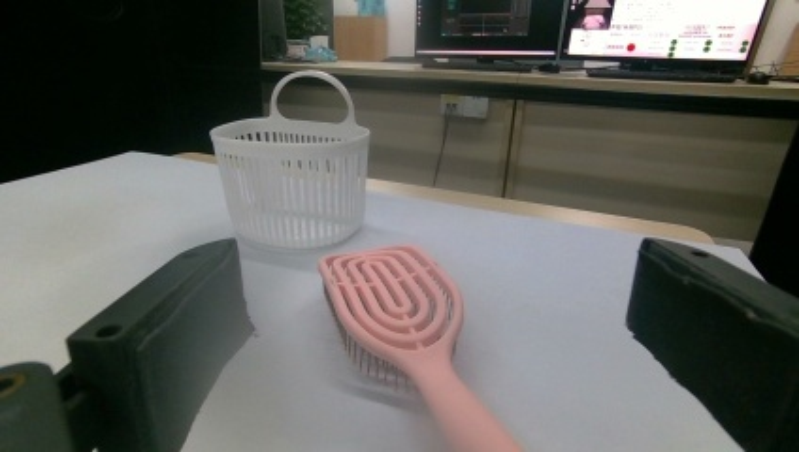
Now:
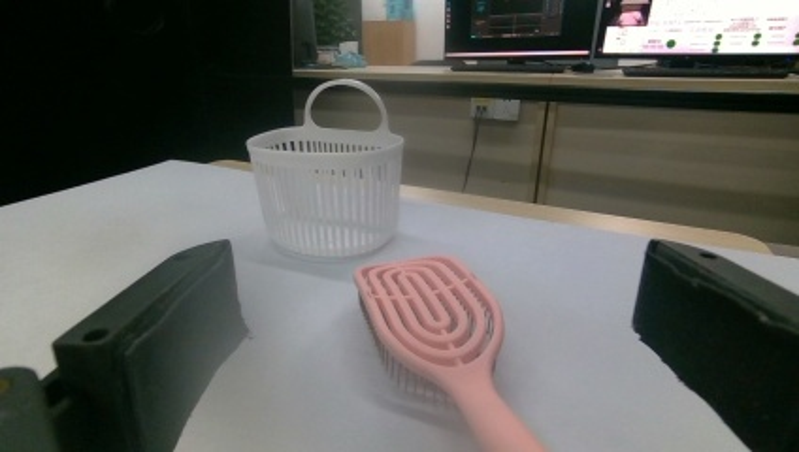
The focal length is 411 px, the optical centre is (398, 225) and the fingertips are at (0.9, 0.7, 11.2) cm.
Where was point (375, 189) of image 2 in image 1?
[342, 180]
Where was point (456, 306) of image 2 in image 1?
[419, 293]
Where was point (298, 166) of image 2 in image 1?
[264, 157]
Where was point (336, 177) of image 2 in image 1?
[303, 169]
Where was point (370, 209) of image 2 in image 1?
[336, 201]
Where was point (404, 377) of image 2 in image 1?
[366, 362]
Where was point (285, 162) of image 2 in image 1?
[251, 153]
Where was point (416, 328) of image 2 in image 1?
[378, 314]
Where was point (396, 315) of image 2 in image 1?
[359, 302]
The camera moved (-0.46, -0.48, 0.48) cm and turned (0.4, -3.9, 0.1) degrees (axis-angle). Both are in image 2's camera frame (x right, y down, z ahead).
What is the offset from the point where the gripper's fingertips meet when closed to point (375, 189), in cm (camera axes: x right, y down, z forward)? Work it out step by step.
In image 1: (342, 180)
Lens distortion: small
Without the rotation = (342, 180) rotated by (-0.4, 3.9, -0.1) degrees = (370, 183)
Disparity in y = 183 - 189 = -6 px, too small to triangulate
Depth by eye ~ 33.8 cm
Right of the camera = (x - centre x) * depth / focal length = (375 - 398) * 33.8 / 411 = -1.9 cm
Down from the camera = (y - centre y) * depth / focal length = (189 - 225) * 33.8 / 411 = -3.0 cm
From the fingertips = (right, down, depth) - fingertips = (-1.9, -3.0, 33.8) - (0.9, 0.7, 11.2) = (-2.8, -3.7, 22.6) cm
Between the fingers? no
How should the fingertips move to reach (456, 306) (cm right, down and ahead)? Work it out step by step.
In image 1: (419, 293)
Lens distortion: small, but there's too little parallax to triangulate reliably
Depth by eye ~ 23.2 cm
Right of the camera = (x - centre x) * depth / focal length = (456 - 398) * 23.2 / 411 = 3.3 cm
Down from the camera = (y - centre y) * depth / focal length = (306 - 225) * 23.2 / 411 = 4.6 cm
From the fingertips = (right, down, depth) - fingertips = (3.3, 4.6, 23.2) - (0.9, 0.7, 11.2) = (2.4, 3.9, 12.0) cm
Between the fingers? no
